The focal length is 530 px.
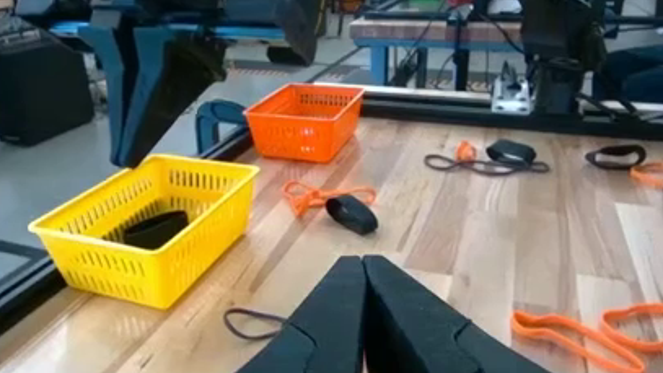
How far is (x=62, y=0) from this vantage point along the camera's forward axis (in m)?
0.305

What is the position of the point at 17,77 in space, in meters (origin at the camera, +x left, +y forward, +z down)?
(1.868, 3.066, -0.649)

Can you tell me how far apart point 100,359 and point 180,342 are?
49 millimetres

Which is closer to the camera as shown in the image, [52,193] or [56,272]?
[56,272]

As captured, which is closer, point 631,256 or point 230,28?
point 230,28

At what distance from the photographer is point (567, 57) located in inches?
25.60

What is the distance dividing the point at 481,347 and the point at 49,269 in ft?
1.271

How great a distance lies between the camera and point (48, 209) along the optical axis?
2425 mm

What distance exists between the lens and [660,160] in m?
0.605

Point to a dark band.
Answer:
(155, 228)

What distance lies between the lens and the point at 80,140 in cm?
332.3

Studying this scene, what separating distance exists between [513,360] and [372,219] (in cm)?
39.6

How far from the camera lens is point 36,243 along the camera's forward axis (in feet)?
6.999

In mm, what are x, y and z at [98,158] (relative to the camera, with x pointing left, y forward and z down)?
(1353, 3020, -161)

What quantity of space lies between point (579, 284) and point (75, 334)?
0.357 metres

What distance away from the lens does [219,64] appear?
12.06 inches

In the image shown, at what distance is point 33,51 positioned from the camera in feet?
10.261

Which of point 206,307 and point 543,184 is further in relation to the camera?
point 543,184
